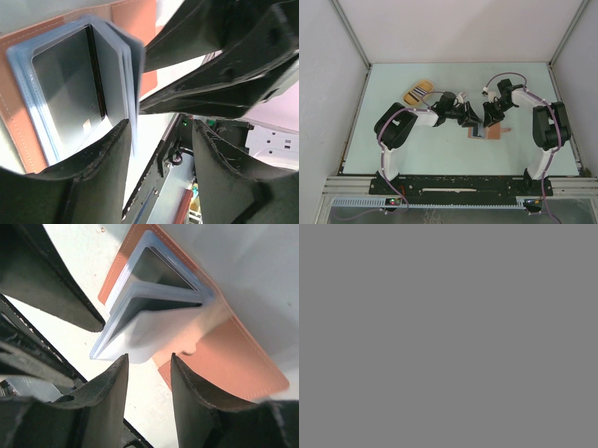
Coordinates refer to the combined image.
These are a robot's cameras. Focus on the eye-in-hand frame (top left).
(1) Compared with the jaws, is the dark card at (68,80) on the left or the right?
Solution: left
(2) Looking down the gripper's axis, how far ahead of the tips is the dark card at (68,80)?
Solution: 0.032 m
